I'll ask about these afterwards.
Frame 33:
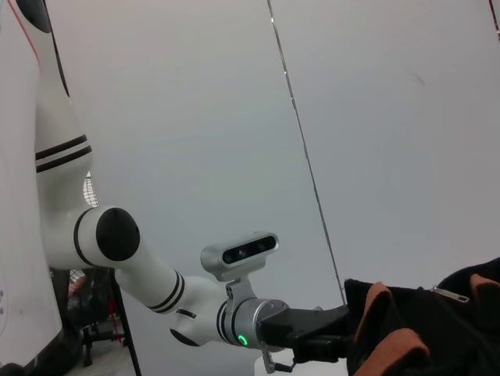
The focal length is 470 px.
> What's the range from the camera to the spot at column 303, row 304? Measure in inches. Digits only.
35.4
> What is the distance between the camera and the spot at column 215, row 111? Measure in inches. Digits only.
34.4
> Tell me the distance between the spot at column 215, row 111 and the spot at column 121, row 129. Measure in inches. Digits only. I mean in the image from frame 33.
6.9
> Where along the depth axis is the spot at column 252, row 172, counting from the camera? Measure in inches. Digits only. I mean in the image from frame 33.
34.7
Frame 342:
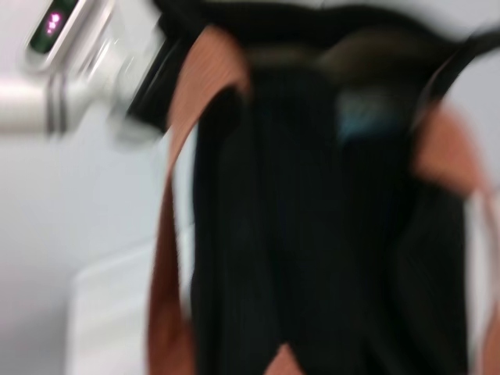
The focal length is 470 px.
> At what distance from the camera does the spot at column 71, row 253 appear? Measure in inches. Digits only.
27.2
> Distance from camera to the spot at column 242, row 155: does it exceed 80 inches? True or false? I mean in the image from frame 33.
False.
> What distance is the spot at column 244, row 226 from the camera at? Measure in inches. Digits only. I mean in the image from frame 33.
34.9
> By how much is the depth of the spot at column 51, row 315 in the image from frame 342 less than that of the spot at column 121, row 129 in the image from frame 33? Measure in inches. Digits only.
5.7
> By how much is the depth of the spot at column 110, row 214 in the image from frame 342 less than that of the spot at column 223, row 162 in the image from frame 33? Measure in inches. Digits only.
8.3
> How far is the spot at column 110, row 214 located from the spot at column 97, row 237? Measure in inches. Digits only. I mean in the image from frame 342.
1.7
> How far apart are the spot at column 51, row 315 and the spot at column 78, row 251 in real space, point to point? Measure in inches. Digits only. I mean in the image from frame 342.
4.7
